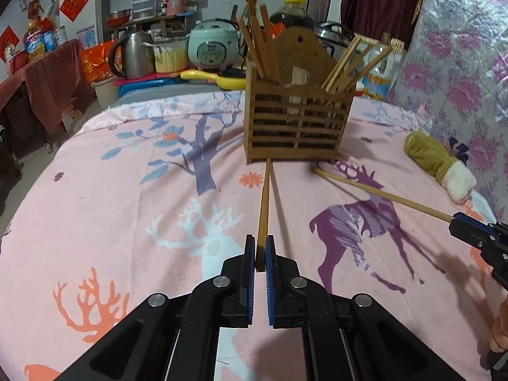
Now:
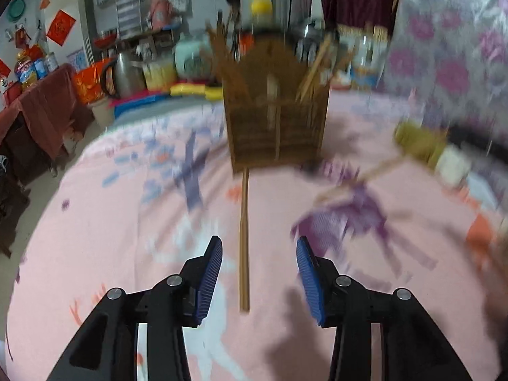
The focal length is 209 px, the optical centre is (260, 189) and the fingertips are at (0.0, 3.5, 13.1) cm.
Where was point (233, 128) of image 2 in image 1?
[255, 111]
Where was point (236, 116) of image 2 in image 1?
[259, 100]
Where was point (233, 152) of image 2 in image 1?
[249, 137]
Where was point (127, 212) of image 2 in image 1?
[127, 190]
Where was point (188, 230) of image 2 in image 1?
[197, 214]
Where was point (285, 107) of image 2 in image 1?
[310, 97]
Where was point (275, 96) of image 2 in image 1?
[301, 83]
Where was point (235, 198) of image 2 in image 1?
[249, 186]
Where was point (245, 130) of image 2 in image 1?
[265, 116]
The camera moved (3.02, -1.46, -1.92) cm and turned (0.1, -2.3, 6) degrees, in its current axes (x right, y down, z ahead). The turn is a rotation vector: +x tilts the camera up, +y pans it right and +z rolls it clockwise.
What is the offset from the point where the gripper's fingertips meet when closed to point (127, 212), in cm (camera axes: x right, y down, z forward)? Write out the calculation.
Match in image 1: (127, 190)
Lens distortion: too large to triangulate
Depth by eye ~ 25.2 cm
Right of the camera ~ -18.8 cm
Down from the camera ~ 3.3 cm
Offset = (right, down, depth) - fingertips = (-18.8, 3.3, 25.2) - (0.0, 3.5, 13.1) = (-18.8, -0.2, 12.1) cm
Between the fingers? no
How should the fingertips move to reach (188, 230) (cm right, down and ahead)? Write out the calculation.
Match in image 1: (197, 214)
Lens distortion: too large to triangulate
Depth by eye ~ 23.5 cm
Right of the camera ~ -8.6 cm
Down from the camera ~ 4.9 cm
Offset = (right, down, depth) - fingertips = (-8.6, 4.9, 23.5) - (0.0, 3.5, 13.1) = (-8.6, 1.4, 10.4) cm
Between the fingers? no
